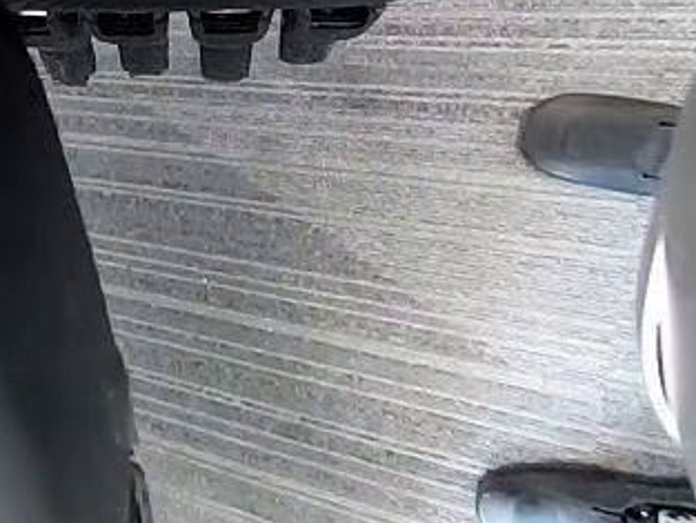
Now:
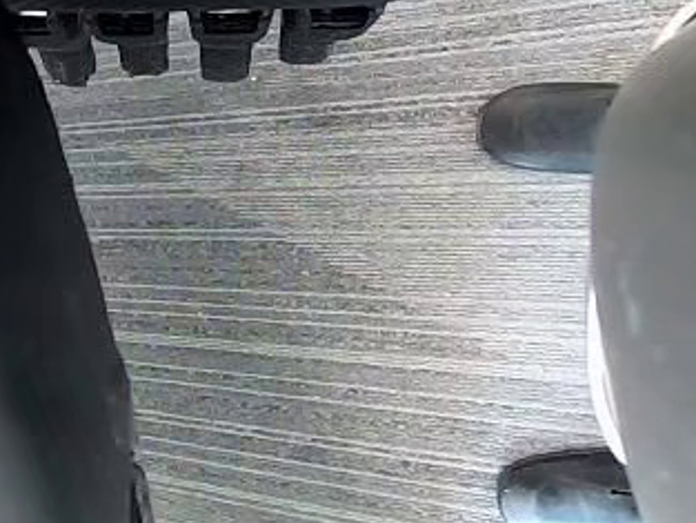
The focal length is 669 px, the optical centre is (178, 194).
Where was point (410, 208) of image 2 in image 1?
[435, 203]
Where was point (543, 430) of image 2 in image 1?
[533, 440]
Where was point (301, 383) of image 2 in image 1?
[297, 362]
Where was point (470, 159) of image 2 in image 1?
[505, 161]
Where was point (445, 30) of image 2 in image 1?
[501, 25]
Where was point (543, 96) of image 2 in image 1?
[592, 107]
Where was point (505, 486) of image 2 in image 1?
[486, 489]
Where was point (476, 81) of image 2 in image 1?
[525, 82]
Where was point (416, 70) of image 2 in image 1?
[465, 63]
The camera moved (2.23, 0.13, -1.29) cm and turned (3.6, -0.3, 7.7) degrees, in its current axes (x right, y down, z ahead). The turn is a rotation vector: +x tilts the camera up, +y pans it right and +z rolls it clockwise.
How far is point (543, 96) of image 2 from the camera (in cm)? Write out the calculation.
In image 1: (592, 107)
Lens distortion: small
Corrected for the turn = (592, 107) rotated by (-3.6, 0.3, -7.7) degrees = (581, 95)
Parallax in x = 581 - 543 = 38 px
Pixels from centre = 581 - 178 = 403 px
Depth = (focal length · move right - pixels from centre · move ahead) / parallax = (669 · 2.23 - 403 · (-1.29)) / 38 = (1491.87 - (-519.87)) / 38 = 2011.74 / 38 = 52.9 cm
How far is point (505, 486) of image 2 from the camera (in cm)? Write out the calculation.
In image 1: (486, 489)
Lens distortion: small
Corrected for the turn = (486, 489) rotated by (-3.6, 0.3, -7.7) degrees = (540, 495)
Parallax in x = 540 - 505 = 35 px
Pixels from centre = 540 - 178 = 362 px
Depth = (focal length · move right - pixels from centre · move ahead) / parallax = (669 · 2.23 - 362 · (-1.29)) / 35 = (1491.87 - (-466.98)) / 35 = 1958.85 / 35 = 56.0 cm
